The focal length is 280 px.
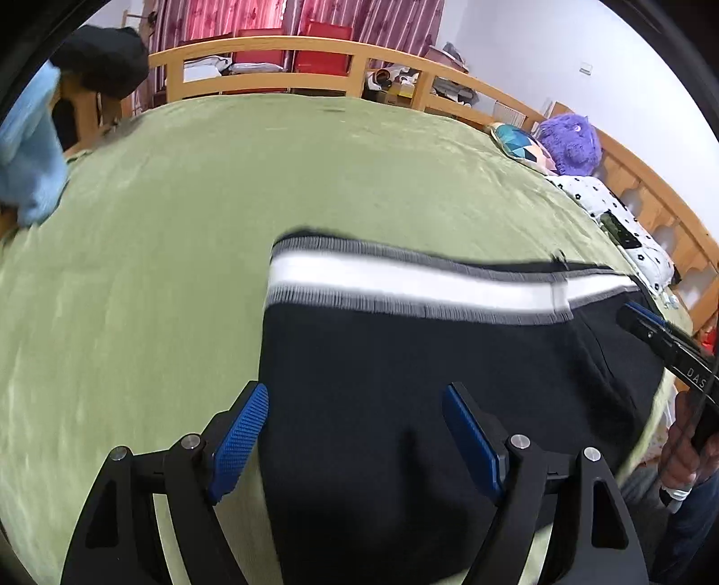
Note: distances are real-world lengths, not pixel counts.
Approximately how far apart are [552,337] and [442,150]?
0.582 meters

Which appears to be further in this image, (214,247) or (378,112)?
(378,112)

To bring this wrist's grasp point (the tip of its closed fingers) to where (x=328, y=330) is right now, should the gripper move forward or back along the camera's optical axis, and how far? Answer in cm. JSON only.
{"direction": "forward", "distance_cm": 5.3}

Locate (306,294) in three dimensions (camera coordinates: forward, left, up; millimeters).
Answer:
(194, 34, 13)

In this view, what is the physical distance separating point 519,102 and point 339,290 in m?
1.434

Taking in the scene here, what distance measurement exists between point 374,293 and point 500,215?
36.5 cm

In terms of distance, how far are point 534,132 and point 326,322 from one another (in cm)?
157.4

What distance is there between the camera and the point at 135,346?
0.168 meters

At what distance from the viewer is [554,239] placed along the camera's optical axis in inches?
17.20

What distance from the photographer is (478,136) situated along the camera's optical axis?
88.3cm

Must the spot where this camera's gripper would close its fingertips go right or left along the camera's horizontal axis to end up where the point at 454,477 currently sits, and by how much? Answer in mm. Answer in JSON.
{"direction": "right", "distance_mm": 54}

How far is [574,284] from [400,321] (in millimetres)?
280

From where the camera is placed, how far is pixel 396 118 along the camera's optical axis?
0.727 metres

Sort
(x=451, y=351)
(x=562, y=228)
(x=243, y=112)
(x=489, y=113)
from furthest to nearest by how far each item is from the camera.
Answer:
(x=489, y=113)
(x=243, y=112)
(x=562, y=228)
(x=451, y=351)

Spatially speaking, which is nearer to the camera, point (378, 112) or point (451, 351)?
point (451, 351)

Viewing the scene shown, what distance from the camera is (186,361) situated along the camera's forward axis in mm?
172

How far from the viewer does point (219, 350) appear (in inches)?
7.23

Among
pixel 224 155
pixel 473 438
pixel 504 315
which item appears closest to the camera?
pixel 473 438

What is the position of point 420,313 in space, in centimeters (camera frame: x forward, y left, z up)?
(20.8, -5.0, -0.1)

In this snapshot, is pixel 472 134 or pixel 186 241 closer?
pixel 186 241

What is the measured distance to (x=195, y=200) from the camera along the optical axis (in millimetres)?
298

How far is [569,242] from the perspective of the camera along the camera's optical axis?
457 millimetres

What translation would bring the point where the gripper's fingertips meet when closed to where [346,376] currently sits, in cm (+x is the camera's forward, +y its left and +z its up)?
(3.6, 0.5, -0.4)

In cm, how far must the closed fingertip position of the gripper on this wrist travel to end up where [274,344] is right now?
6.8

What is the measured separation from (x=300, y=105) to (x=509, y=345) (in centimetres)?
83.2

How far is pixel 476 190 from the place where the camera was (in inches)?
18.74

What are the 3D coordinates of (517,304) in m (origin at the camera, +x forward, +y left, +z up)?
(0.239, -0.160, 0.007)
